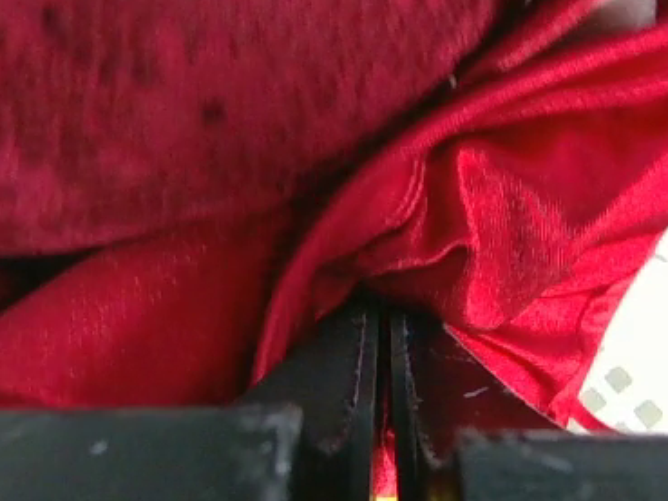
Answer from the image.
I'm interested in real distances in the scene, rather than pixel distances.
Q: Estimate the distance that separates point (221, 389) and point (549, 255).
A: About 56 millimeters
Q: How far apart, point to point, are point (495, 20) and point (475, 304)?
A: About 45 millimeters
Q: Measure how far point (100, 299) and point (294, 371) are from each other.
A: About 37 millimeters
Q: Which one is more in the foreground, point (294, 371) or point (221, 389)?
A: Point (294, 371)
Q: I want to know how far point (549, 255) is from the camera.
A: About 111 millimeters
